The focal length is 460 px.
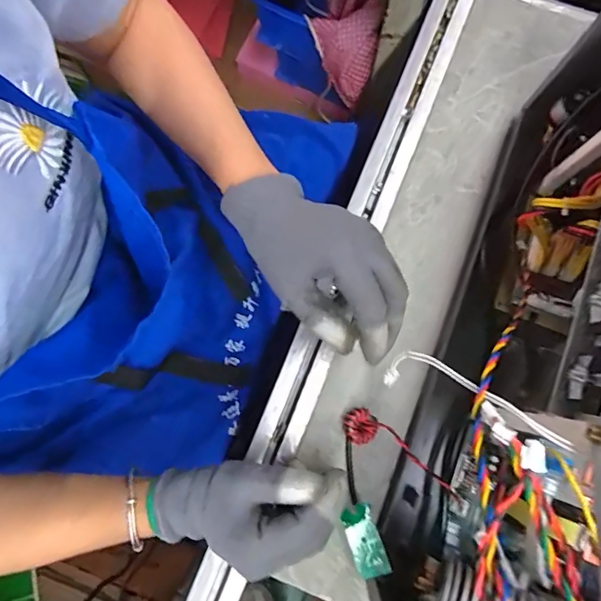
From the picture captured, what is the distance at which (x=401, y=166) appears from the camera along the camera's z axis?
44.5 centimetres

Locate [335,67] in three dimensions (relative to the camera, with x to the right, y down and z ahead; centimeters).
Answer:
(4.8, -32.7, 64.4)

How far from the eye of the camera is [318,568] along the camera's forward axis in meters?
0.378

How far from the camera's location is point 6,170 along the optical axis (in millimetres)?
226

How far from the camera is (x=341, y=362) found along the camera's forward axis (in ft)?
1.349

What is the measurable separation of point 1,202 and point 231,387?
326 mm

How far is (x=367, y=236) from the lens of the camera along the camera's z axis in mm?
308

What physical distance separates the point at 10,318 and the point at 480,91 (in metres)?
0.450

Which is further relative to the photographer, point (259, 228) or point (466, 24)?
point (466, 24)

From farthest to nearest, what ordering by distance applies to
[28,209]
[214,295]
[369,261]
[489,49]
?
[214,295] > [489,49] > [369,261] > [28,209]

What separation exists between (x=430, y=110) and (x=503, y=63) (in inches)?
3.58

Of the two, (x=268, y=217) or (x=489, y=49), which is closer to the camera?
(x=268, y=217)

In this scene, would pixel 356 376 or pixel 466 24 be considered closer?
pixel 356 376

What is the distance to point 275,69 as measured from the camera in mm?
792

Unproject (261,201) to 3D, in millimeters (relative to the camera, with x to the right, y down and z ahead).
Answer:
(-28, -70, 323)

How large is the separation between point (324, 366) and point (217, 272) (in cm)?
18.4

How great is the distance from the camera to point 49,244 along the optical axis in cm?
27.8

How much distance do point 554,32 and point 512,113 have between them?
10.2 cm

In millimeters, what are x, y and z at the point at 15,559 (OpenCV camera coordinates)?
(-209, 189, 335)

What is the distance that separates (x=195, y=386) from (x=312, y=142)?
1.047 ft

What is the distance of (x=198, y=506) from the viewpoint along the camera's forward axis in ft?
1.101

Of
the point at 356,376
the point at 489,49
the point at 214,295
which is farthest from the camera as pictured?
the point at 214,295

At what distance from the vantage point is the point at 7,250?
240mm
